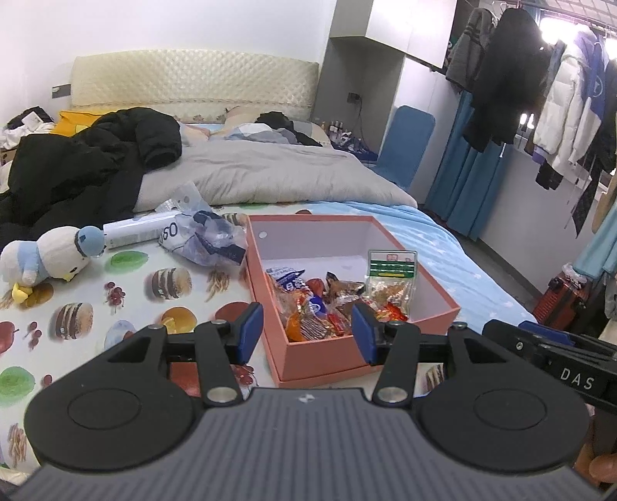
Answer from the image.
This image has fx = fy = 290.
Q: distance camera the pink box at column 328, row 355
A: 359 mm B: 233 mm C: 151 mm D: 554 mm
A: A: 359 mm
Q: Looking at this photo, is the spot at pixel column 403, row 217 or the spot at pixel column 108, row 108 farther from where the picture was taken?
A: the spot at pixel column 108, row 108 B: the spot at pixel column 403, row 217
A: A: the spot at pixel column 108, row 108
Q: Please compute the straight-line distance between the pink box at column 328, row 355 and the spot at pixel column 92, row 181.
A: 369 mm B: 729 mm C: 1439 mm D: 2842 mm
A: B: 729 mm
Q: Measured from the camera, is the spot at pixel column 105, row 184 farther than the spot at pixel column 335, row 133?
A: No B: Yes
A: A: No
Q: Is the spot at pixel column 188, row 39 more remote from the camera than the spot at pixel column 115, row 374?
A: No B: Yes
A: B: Yes
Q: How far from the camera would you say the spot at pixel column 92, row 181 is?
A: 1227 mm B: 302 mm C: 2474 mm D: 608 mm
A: D: 608 mm
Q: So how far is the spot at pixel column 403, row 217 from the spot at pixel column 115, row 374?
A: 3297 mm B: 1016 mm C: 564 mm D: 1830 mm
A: B: 1016 mm
